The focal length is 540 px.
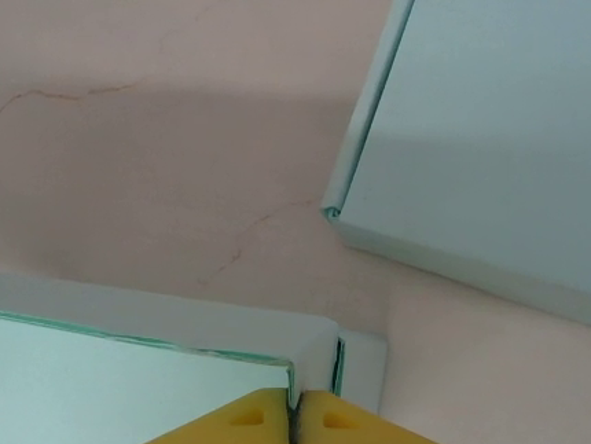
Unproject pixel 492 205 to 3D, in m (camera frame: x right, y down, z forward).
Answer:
(0.064, -0.005, 0.175)

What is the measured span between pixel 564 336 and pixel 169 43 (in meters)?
0.223

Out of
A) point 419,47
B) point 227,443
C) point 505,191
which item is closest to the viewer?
point 227,443

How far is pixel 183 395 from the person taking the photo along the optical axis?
0.350ft

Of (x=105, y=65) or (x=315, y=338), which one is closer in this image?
(x=315, y=338)

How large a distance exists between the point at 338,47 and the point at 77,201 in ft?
0.476

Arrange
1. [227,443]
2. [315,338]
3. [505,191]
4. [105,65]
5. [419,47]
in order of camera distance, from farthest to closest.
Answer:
[105,65] > [419,47] > [505,191] > [315,338] > [227,443]

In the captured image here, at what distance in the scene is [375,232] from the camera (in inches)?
7.19

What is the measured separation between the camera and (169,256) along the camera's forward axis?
0.243 metres

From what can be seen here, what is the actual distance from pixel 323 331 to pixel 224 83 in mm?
174

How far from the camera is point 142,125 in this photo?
0.265m

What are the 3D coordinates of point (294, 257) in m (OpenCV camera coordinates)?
(0.000, 0.015, 0.229)

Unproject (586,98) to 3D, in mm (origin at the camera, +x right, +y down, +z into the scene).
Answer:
(95, -40, 177)

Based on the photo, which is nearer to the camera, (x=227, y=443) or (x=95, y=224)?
(x=227, y=443)

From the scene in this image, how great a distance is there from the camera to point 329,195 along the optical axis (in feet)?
0.619

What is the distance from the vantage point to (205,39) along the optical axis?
27.0 centimetres

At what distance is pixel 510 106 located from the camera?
182 mm

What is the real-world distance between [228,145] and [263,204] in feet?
0.113

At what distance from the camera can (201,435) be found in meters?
0.074

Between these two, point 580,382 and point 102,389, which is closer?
point 102,389

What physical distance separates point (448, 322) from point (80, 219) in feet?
0.574

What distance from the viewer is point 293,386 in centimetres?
9.5
